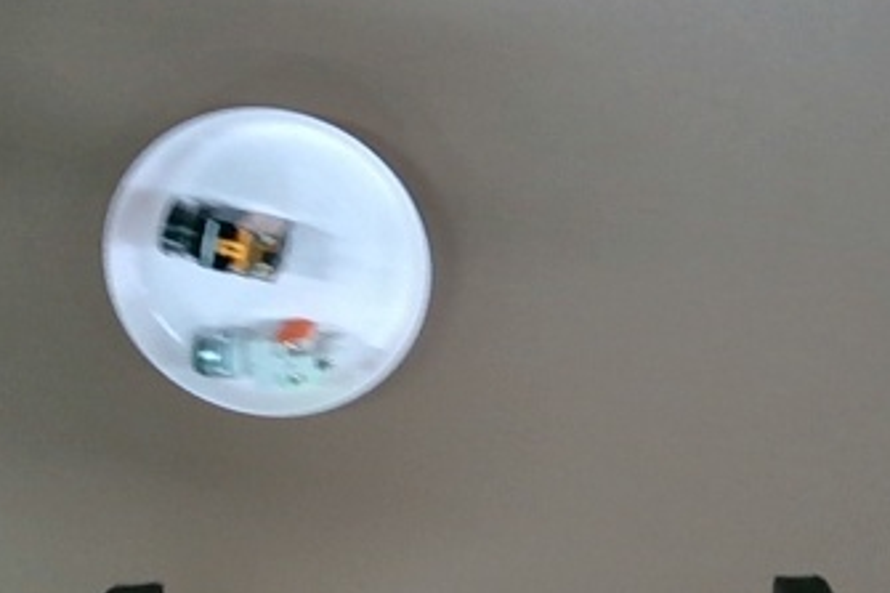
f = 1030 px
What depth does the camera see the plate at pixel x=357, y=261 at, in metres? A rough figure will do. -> 0.60 m.
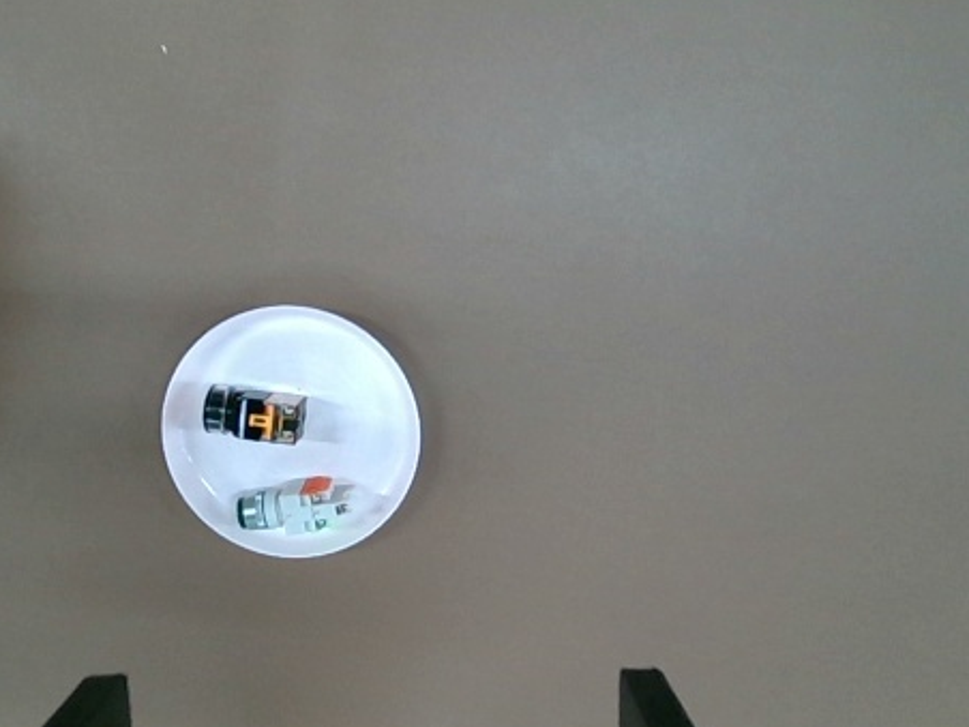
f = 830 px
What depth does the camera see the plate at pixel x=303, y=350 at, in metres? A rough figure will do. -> 0.58 m.
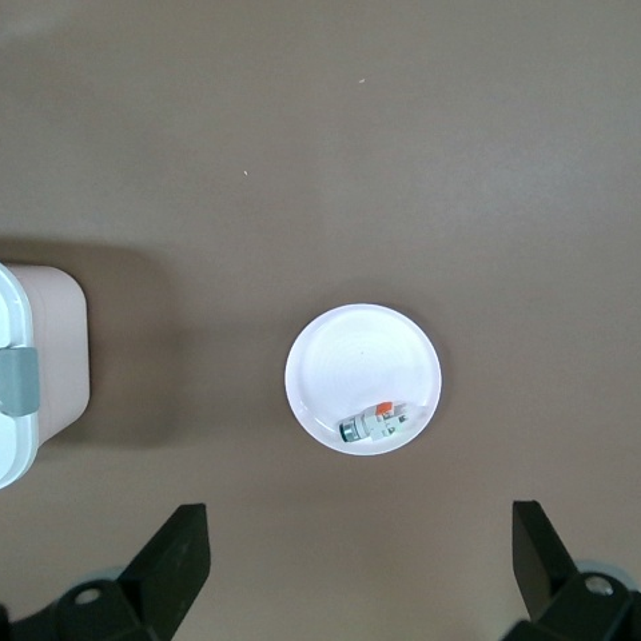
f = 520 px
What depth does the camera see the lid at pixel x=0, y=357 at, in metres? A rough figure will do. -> 0.47 m.
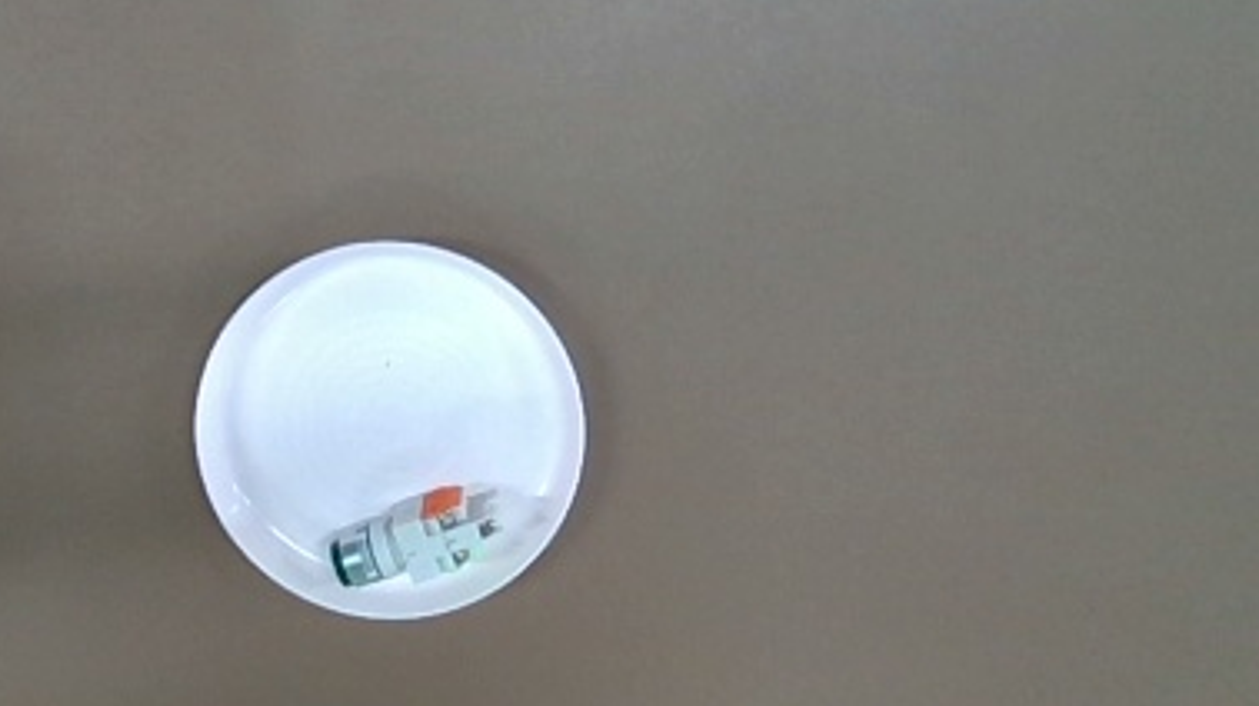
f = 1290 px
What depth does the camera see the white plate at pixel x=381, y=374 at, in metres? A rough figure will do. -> 0.61 m.
